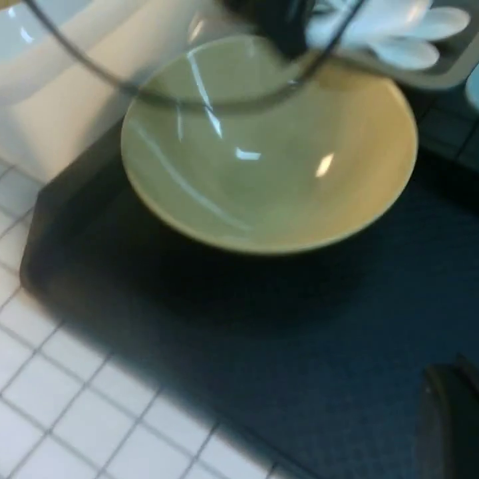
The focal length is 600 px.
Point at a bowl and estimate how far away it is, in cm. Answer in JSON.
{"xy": [269, 180], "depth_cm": 52.0}
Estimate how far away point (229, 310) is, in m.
0.469
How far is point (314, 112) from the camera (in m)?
0.521
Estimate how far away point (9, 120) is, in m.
0.457
